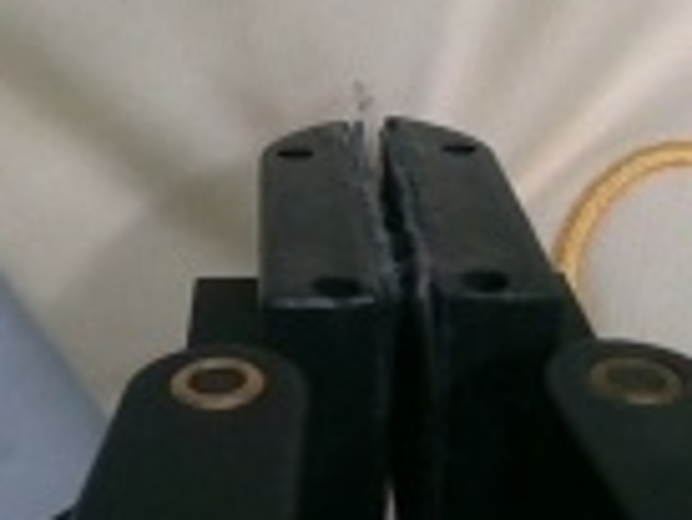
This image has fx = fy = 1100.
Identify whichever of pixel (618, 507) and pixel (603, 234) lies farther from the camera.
pixel (603, 234)
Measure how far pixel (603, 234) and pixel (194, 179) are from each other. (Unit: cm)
6.2
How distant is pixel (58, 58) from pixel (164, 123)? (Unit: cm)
1.6
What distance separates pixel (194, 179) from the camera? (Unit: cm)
14.5
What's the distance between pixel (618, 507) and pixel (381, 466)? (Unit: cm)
2.7
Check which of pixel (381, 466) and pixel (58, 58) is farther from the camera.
pixel (58, 58)
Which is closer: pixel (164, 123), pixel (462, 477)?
pixel (462, 477)
